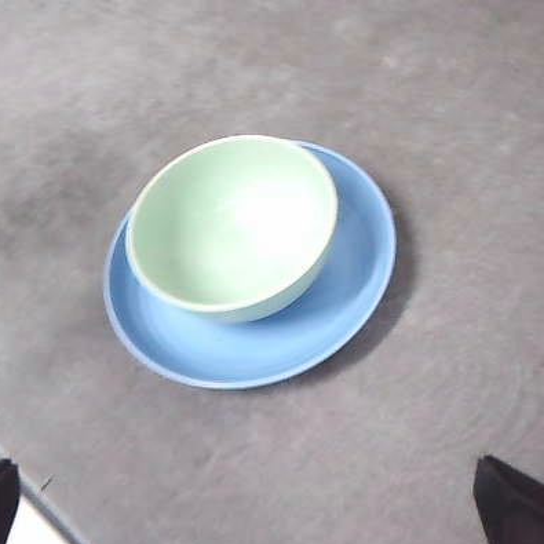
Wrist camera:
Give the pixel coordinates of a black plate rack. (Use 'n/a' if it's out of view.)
n/a
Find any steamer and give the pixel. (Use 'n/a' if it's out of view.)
n/a
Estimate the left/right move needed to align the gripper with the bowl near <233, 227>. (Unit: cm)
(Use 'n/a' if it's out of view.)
1.0 centimetres left.
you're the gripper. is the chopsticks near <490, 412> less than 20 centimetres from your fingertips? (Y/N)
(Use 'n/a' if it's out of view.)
n/a
